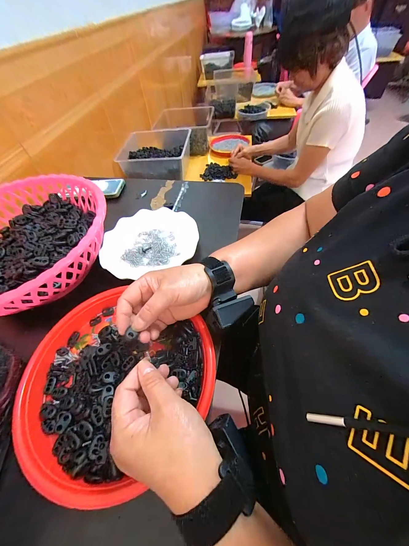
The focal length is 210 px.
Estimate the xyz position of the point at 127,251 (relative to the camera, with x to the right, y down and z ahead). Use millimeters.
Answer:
(-153, -43, 420)

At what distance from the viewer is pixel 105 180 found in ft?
1.852

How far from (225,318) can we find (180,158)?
2.590 ft

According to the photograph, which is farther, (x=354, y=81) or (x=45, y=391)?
(x=354, y=81)

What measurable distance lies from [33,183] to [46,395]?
1.272 feet

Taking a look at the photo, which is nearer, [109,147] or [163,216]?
[163,216]

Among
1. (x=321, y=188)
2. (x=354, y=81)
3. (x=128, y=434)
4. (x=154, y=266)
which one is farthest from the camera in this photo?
(x=321, y=188)

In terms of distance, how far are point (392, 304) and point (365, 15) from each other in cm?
173.0

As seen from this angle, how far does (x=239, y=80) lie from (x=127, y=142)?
1466 mm

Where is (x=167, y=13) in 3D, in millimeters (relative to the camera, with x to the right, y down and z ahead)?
(-252, -1763, 1442)

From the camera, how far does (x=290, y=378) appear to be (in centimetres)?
18.4

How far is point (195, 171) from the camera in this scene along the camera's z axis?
110.0 cm

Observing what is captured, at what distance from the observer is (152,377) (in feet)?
0.683

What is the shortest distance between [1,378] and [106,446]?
0.152 meters

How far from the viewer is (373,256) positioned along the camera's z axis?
0.174 metres

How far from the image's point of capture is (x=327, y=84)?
704mm

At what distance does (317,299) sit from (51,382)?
344 mm

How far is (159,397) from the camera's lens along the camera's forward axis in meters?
0.190

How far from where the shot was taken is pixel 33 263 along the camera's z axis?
0.322m

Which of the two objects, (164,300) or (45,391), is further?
(45,391)

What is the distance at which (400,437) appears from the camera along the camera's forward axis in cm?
11.7

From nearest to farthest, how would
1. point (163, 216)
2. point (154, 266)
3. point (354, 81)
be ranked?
point (154, 266) → point (163, 216) → point (354, 81)

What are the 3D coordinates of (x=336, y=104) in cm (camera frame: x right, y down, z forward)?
(43.9, -55.7, 70.3)
